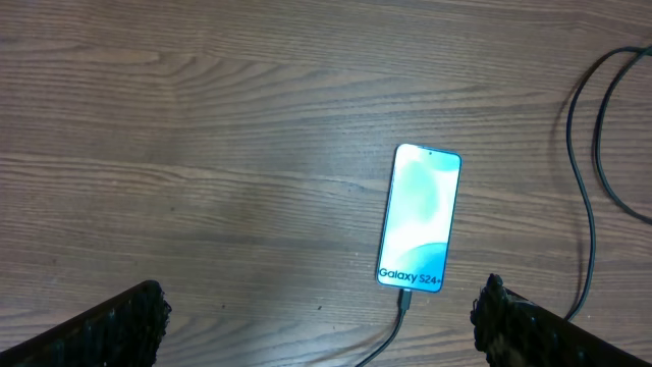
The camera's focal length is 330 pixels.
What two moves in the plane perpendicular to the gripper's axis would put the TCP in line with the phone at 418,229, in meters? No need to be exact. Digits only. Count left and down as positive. [-0.10, 0.14]
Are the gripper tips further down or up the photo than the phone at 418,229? down
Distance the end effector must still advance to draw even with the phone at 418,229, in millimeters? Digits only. 238
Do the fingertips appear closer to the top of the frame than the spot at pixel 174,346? yes
